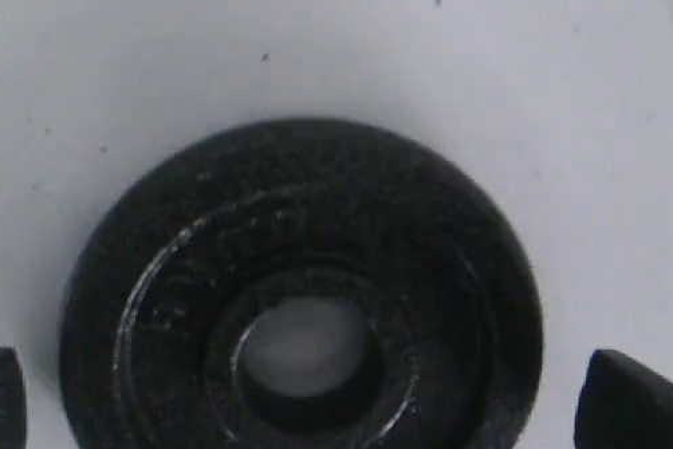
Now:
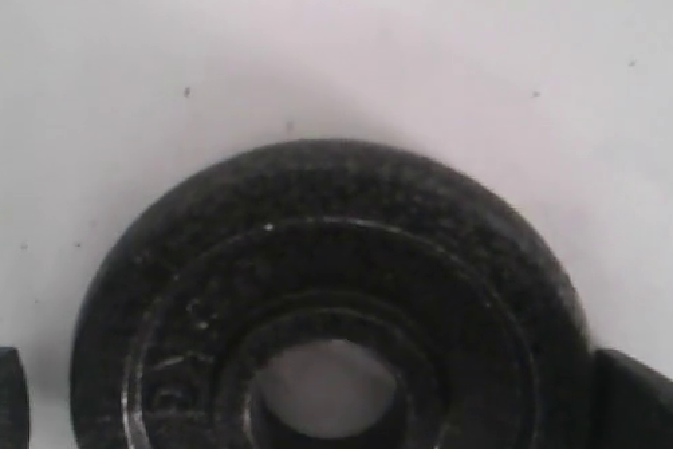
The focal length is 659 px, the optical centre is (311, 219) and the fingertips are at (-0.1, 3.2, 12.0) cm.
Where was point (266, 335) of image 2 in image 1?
[257, 293]
